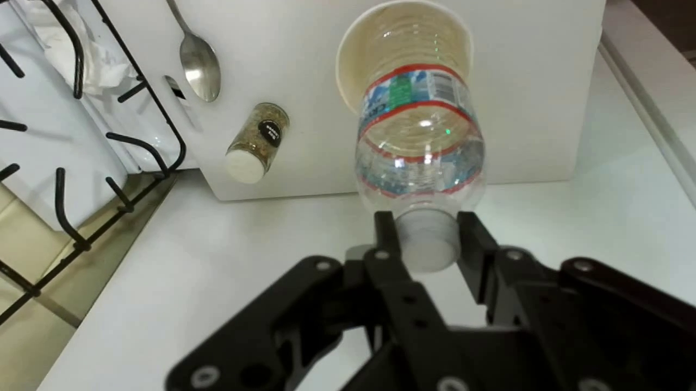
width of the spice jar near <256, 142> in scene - 4 cm
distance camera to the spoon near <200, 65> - 39 cm
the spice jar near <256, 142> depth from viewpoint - 38 cm
